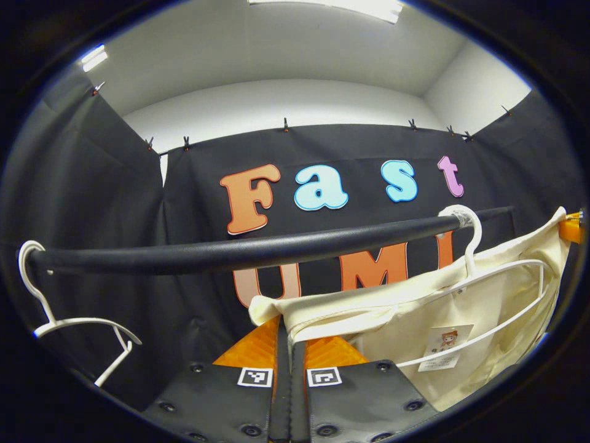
Guess how far the spot at pixel <444, 245> is from the lens. (Unit: millimeters) No need to be exact. Answer in JSON. Answer: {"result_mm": 783}
Find the depth of the black rail at <241, 249>. (Unit: millimeters) No need to be exact. Answer in JSON. Answer: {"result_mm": 105}
The spot at pixel <274, 99> and the spot at pixel <359, 135>: which is further from the camera? Answer in JSON. Answer: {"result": "spot at pixel <274, 99>"}
Give me the direct distance from the spot at pixel <274, 99> to the black rail at <241, 249>. (Unit: millimeters) No need to be exact. Answer in JSON. Answer: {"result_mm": 1506}
What's the extra depth of the spot at pixel <332, 111> beyond the spot at pixel <378, 226>? (Unit: millimeters) No need to be exact. Answer in JSON. Answer: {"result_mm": 965}
Tell me if the spot at pixel <263, 290> is nearer to the camera than 500 mm. Answer in JSON. Answer: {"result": false}
